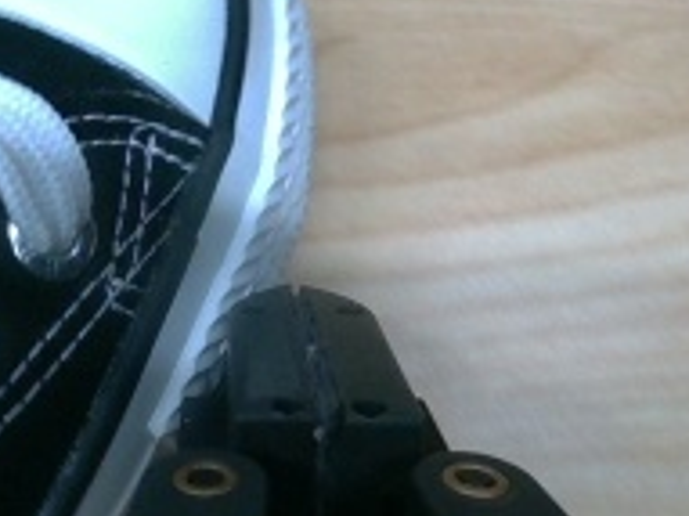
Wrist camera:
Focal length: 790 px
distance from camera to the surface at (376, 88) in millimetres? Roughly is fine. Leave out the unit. 156
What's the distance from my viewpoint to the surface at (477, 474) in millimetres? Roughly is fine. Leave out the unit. 74
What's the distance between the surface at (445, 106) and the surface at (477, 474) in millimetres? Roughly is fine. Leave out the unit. 94
